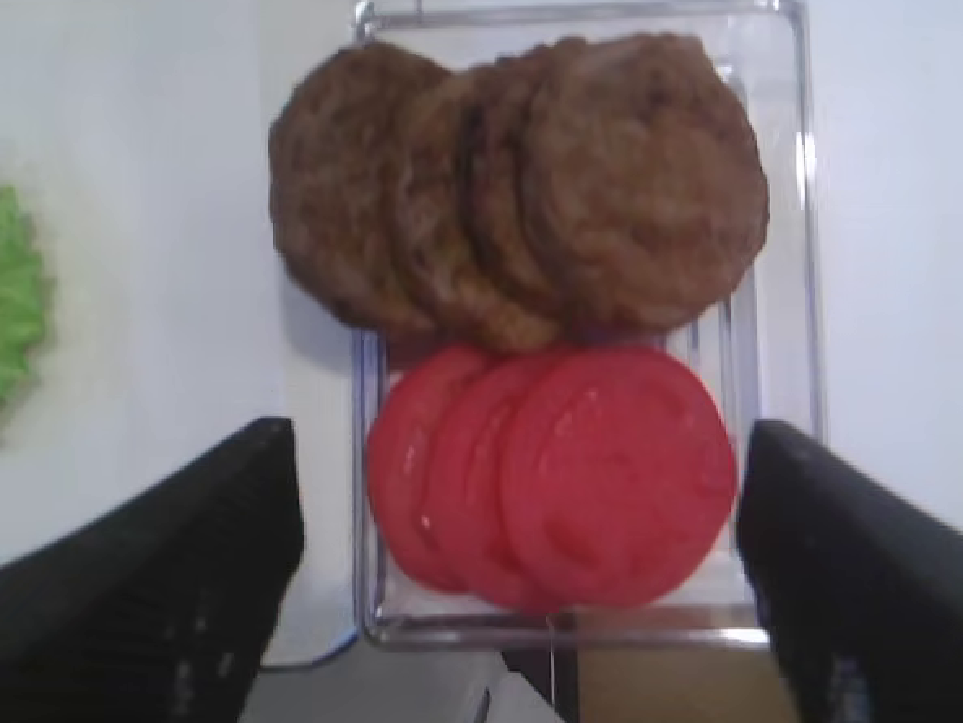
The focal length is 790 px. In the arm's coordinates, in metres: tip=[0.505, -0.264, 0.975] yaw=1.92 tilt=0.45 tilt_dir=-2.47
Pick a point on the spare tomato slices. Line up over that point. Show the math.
Spare tomato slices: at (561, 470)
Where the gripper would land: (575, 418)
Gap right in the image: about -0.004 m
Gap up in the image: about -0.014 m
Image right, in the arm's axes = (cos(yaw), sin(yaw)) = (cos(1.92), sin(1.92)) = (-0.342, 0.940)
Image up, in the arm's axes = (-sin(yaw), cos(yaw)) = (-0.940, -0.342)
Move = gap right * image right + gap up * image up = -0.004 * (-0.342, 0.940) + (-0.014) * (-0.940, -0.342) = (0.015, 0.001) m
Target = tip + move = (0.505, -0.264) + (0.015, 0.001) = (0.520, -0.263) m
Length of the move = sqrt(0.015^2 + 0.001^2) = 0.015 m
Already lined up (within 0.02 m)? 0.015 < 0.02, so yes
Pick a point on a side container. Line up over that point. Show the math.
Side container: at (780, 195)
Where the gripper would land: (575, 418)
Gap right in the image: about 0.066 m
Gap up in the image: about 0.073 m
Image right, in the arm's axes = (cos(yaw), sin(yaw)) = (cos(1.92), sin(1.92)) = (-0.342, 0.940)
Image up, in the arm's axes = (-sin(yaw), cos(yaw)) = (-0.940, -0.342)
Move = gap right * image right + gap up * image up = 0.066 * (-0.342, 0.940) + 0.073 * (-0.940, -0.342) = (-0.091, 0.037) m
Target = tip + move = (0.505, -0.264) + (-0.091, 0.037) = (0.414, -0.227) m
Length of the move = sqrt((-0.091)^2 + 0.037^2) = 0.098 m
Already lined up (within 0.02 m)? 0.098 >= 0.02, so no
